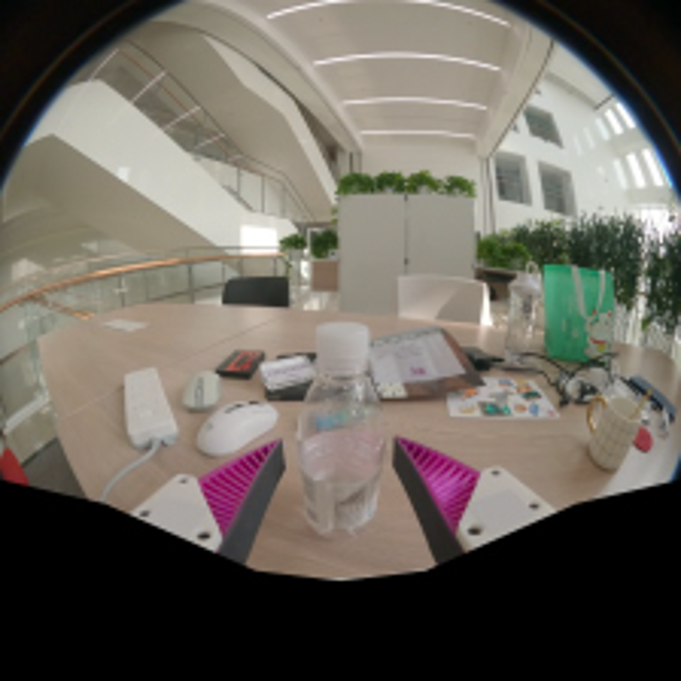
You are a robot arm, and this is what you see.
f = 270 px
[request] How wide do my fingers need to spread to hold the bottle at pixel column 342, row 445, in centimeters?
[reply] 4.7 cm
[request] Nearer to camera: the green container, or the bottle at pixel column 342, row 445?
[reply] the bottle
